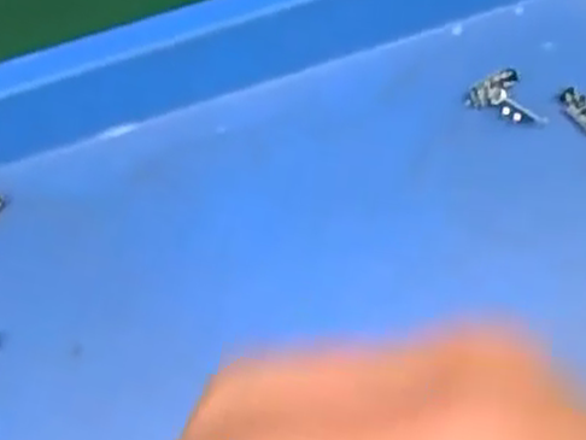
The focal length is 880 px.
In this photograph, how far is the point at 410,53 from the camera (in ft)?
1.32

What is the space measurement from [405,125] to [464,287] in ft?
0.24

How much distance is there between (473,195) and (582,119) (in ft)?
0.20

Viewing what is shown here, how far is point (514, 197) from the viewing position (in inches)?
14.95

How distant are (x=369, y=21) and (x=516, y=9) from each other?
72 millimetres

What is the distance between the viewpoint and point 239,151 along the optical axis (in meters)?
0.38

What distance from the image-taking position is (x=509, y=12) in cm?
41.8

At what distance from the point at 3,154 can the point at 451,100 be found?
0.651 ft

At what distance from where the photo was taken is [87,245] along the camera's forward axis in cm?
36.4

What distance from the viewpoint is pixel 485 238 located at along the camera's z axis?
37.5 cm

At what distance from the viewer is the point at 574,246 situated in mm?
373

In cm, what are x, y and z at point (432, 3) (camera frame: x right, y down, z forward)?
(6.3, -9.8, 40.5)

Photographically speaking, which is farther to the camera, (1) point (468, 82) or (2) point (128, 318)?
(1) point (468, 82)

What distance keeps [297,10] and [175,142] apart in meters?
0.08

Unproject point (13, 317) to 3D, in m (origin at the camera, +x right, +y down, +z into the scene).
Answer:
(-0.114, 0.040, 0.352)

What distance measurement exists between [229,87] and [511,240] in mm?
140

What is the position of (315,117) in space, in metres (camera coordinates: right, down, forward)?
(0.010, -0.045, 0.388)

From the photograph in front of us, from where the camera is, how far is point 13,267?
14.17 inches

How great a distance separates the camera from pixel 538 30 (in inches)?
16.19
